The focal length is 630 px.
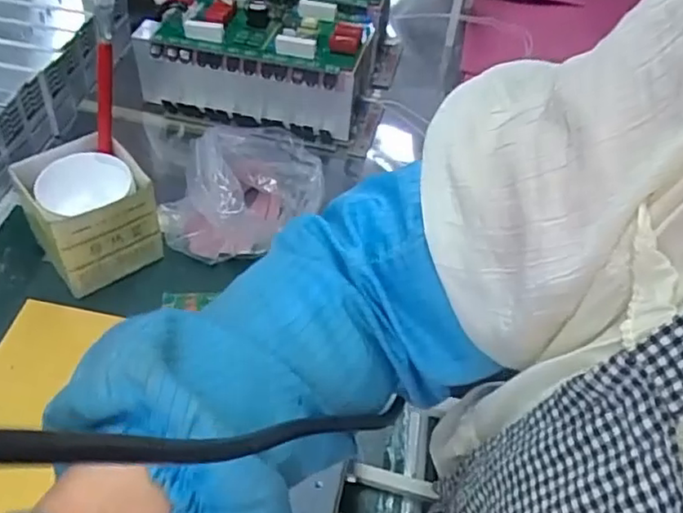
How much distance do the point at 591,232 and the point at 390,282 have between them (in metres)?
0.093

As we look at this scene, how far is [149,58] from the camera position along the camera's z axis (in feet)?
2.599

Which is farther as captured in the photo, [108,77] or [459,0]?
[459,0]

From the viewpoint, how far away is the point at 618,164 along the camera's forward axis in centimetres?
22.1

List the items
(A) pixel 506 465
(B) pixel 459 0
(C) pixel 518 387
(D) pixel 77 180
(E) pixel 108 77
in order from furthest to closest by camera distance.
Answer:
(B) pixel 459 0 > (D) pixel 77 180 > (E) pixel 108 77 > (C) pixel 518 387 > (A) pixel 506 465

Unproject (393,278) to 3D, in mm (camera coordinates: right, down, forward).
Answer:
(23, 10, 289)

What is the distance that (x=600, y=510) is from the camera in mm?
201

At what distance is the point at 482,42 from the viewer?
1022 mm

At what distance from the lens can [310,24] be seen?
787mm

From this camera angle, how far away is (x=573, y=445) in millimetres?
216

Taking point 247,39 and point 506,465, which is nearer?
point 506,465

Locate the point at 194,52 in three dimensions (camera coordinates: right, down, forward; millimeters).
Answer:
(-187, -258, 776)

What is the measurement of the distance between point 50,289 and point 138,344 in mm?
495

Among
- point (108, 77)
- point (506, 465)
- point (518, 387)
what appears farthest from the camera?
point (108, 77)

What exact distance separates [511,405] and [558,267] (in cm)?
7.0

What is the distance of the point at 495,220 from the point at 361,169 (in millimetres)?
596

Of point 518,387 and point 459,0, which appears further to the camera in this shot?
point 459,0

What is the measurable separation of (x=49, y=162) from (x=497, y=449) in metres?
0.556

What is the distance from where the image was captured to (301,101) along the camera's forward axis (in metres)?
0.782

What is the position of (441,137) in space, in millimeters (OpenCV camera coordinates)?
(44, -53, 283)

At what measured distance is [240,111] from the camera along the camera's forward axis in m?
0.816

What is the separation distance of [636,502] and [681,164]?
102 millimetres

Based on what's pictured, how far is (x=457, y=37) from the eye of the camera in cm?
101.9
